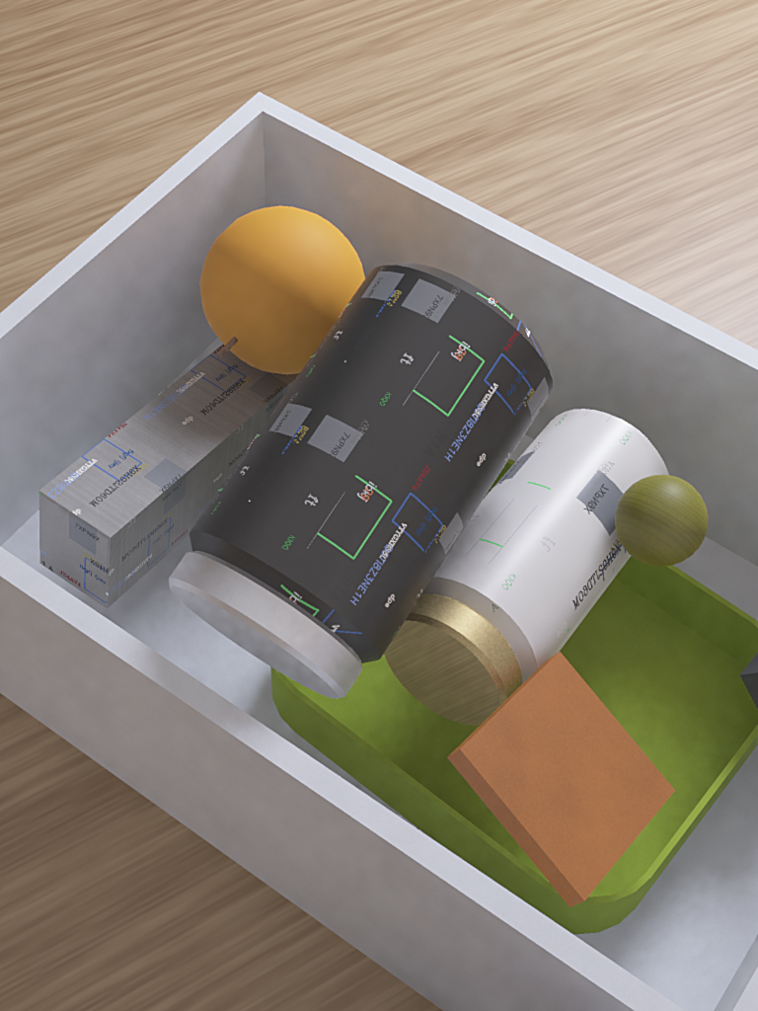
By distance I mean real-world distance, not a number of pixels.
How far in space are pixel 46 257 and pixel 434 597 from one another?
343 millimetres

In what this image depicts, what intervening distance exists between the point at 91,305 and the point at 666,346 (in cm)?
24.3

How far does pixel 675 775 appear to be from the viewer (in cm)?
63.0

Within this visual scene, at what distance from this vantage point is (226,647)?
2.165 ft

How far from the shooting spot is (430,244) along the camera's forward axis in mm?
677

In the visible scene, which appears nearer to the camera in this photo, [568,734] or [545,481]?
[568,734]

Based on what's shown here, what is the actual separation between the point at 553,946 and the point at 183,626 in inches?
9.98

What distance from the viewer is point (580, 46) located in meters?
0.904

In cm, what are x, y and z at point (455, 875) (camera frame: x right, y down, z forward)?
(2.4, 11.8, 48.3)

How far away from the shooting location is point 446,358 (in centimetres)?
52.8

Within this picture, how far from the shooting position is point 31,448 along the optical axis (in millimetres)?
664

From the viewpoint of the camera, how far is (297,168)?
0.697m

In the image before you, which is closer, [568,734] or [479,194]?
[568,734]

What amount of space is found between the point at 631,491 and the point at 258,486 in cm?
15.1

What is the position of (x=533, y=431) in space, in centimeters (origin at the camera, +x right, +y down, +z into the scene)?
(7.4, -3.5, 72.7)

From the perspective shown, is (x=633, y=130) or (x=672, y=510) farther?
(x=633, y=130)

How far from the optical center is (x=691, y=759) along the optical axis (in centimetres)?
63.4
